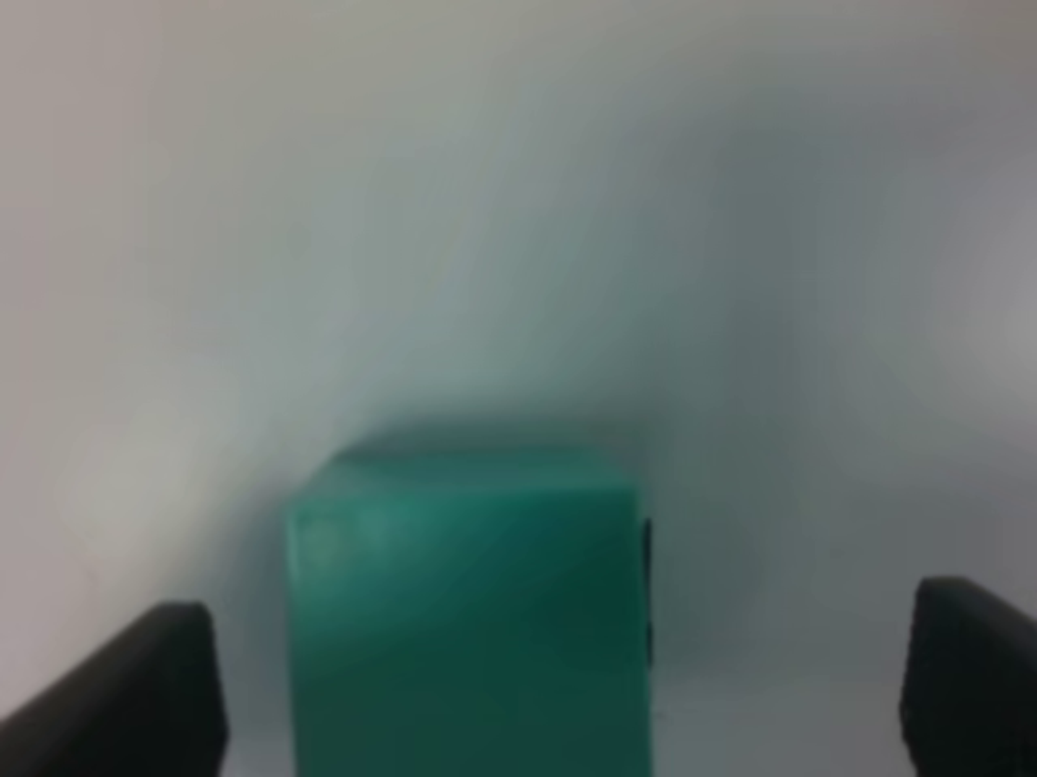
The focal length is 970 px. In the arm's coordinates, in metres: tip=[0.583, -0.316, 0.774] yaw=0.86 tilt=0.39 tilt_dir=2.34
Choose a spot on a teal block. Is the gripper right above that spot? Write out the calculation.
Teal block: at (469, 622)
Spot straight below the gripper: (553, 645)
Error right in the picture ≈ -0.010 m
Error up in the picture ≈ 0.006 m
Picture right, in the arm's axes = (cos(yaw), sin(yaw)) = (cos(0.86), sin(0.86)) = (0.652, 0.758)
Picture up, in the arm's axes = (-sin(yaw), cos(yaw)) = (-0.758, 0.652)
Move = error right · picture right + error up · picture up = -0.010 · (0.652, 0.758) + 0.006 · (-0.758, 0.652) = (-0.011, -0.004) m
Goal = tip + move = (0.583, -0.316) + (-0.011, -0.004) = (0.572, -0.320) m
Length of the move = √((-0.011)² + (-0.004)²) = 0.012 m
Lined up (within 0.02 m)? 0.012 < 0.02, so yes
